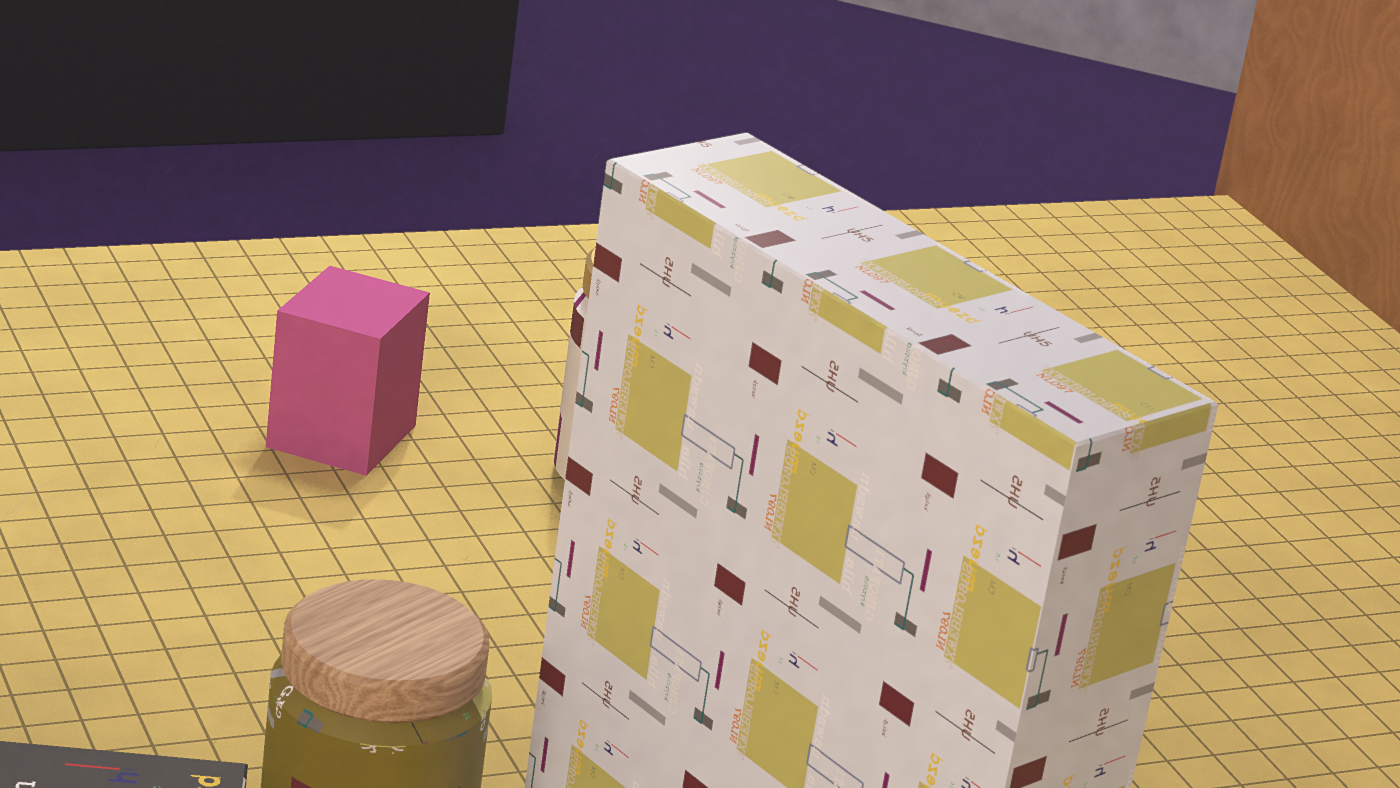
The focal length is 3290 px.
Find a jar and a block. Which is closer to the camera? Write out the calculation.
Jar: at (378, 691), depth ≈ 96.4 cm
Block: at (346, 369), depth ≈ 132.1 cm
Depths: 96.4 < 132.1
Answer: jar
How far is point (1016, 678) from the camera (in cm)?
85.1
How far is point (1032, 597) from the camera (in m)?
0.841
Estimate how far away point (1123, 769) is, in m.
0.897
